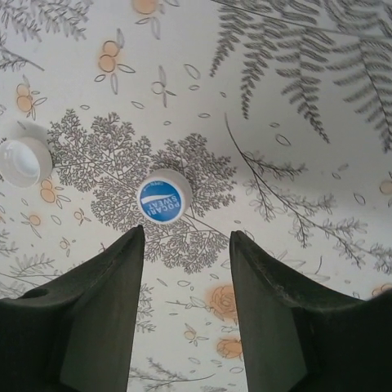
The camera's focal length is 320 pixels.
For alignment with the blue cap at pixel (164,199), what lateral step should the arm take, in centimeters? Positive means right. -1.3
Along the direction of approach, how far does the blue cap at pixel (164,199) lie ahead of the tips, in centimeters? 3.2
